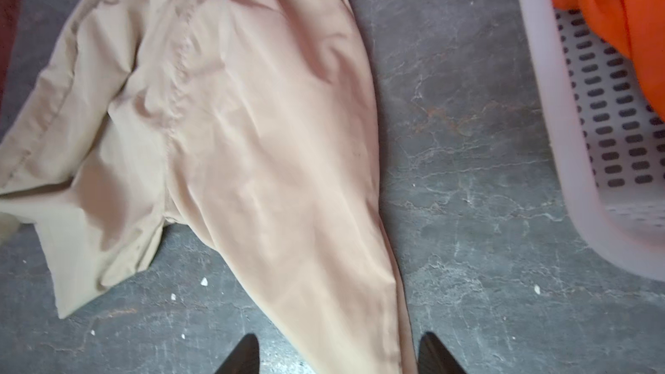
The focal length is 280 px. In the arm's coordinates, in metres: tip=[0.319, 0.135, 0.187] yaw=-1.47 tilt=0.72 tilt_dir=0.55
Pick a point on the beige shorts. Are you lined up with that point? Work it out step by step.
Beige shorts: pixel (197, 114)
Spot straight below the gripper: (396, 285)
Error right in the picture: about -0.226 m
Error up in the picture: about 0.174 m
Picture right, in the arm's axes = (cos(yaw), sin(yaw)) = (cos(-1.47), sin(-1.47)) = (0.101, -0.995)
Picture up, in the arm's axes = (-sin(yaw), cos(yaw)) = (0.995, 0.101)
Move = error right * picture right + error up * picture up = -0.226 * (0.101, -0.995) + 0.174 * (0.995, 0.101) = (0.150, 0.242) m
Goal = tip + move = (0.319, 0.135) + (0.150, 0.242) = (0.469, 0.377) m
Length of the move = sqrt(0.150^2 + 0.242^2) = 0.285 m
Lined up (within 0.02 m)? 0.285 >= 0.02, so no
